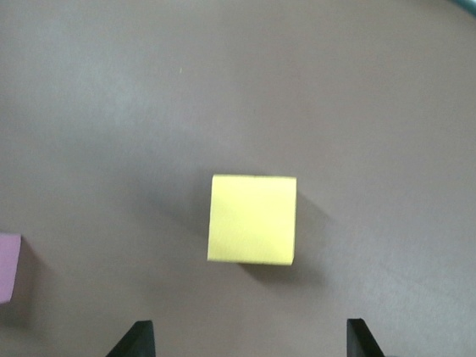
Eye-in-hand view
Seen from the camera, does reaching the pink block located at column 10, row 242 from its left put the hand between the yellow block located at column 252, row 208 and the pink block located at column 10, row 242? Return JSON.
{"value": "no"}
If the yellow block located at column 252, row 208 started tipping sideways toward the pink block located at column 10, row 242, which side of the yellow block located at column 252, row 208, left or right as the camera sees it, would need a brace? Return JSON.
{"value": "left"}
